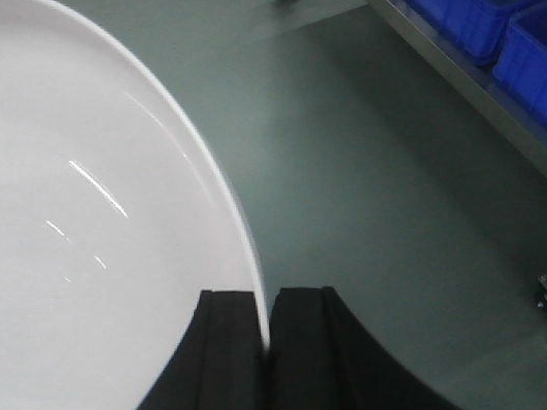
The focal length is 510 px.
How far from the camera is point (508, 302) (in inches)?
49.91

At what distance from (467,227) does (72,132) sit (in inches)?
53.74

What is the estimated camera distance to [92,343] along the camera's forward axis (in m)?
0.168

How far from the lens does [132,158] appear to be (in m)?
0.156

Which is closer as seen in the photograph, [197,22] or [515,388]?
[515,388]

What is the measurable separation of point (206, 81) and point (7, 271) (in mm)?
1630

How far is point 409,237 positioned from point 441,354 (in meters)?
0.316

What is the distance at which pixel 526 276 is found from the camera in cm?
130.5

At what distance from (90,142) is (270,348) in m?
0.098

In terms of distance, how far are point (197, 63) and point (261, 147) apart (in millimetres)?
448

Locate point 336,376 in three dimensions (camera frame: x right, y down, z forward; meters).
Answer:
(0.011, 0.029, 0.088)

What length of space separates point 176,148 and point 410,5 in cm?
132.8

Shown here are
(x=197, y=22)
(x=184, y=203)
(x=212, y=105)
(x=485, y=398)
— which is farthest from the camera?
(x=197, y=22)

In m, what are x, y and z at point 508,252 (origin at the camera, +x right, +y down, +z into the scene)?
(0.605, 0.123, 1.344)

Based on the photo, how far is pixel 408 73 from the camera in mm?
1739

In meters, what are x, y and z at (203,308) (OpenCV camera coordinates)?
(-0.015, 0.022, 0.107)

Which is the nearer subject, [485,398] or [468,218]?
[485,398]

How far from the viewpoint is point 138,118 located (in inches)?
5.83

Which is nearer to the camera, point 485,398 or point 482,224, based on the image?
point 485,398

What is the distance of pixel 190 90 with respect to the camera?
1715 millimetres

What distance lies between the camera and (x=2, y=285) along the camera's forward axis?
6.84 inches

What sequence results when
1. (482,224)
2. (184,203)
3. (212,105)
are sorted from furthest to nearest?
(212,105)
(482,224)
(184,203)

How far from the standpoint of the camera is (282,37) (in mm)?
1854
